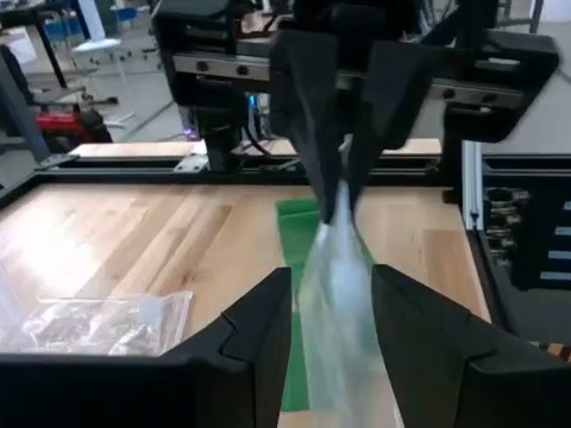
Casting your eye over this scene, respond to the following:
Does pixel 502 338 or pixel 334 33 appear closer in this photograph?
pixel 502 338

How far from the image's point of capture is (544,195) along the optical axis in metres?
0.525

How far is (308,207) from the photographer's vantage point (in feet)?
1.654

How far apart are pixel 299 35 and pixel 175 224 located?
0.434 meters

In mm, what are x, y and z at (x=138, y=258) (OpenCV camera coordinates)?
(-188, 57, 495)

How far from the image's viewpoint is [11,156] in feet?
7.805

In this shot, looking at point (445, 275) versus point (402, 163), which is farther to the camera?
point (402, 163)

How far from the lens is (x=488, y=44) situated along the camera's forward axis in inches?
6.60

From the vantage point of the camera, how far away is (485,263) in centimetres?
41.7

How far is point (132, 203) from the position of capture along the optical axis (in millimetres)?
621

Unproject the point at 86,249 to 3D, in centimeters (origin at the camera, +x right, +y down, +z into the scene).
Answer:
(-27.1, 4.8, 52.7)

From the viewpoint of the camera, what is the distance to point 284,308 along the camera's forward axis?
0.277ft

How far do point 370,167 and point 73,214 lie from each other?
1.927 feet

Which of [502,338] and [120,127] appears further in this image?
[120,127]

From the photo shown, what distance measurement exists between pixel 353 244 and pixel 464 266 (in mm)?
329

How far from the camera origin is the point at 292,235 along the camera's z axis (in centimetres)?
49.1

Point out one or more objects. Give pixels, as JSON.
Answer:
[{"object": "clear plastic bag", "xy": [337, 256]}]

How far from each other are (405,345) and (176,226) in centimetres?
50.1
